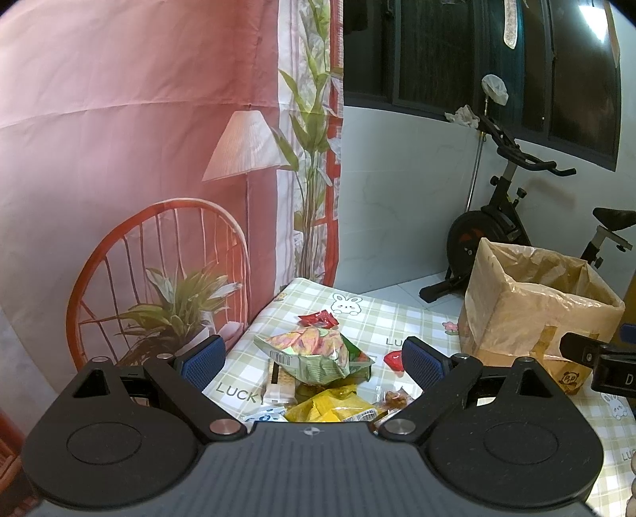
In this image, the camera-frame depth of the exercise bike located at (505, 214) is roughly 1271 mm.
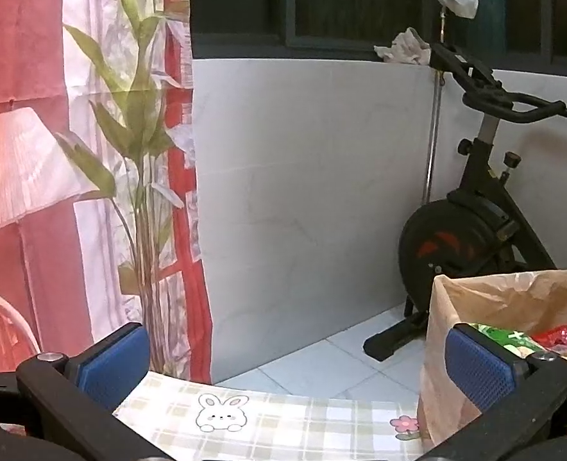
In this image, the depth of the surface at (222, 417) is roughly 638 mm.
